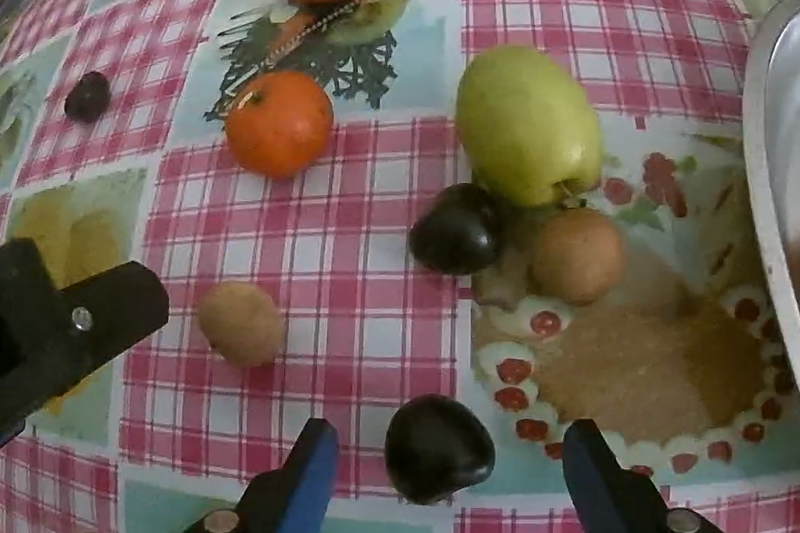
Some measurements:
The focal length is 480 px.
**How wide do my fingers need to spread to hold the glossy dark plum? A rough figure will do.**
1 in

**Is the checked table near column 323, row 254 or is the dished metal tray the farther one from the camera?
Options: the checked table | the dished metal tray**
the checked table

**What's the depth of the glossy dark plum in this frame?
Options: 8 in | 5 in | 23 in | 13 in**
5 in

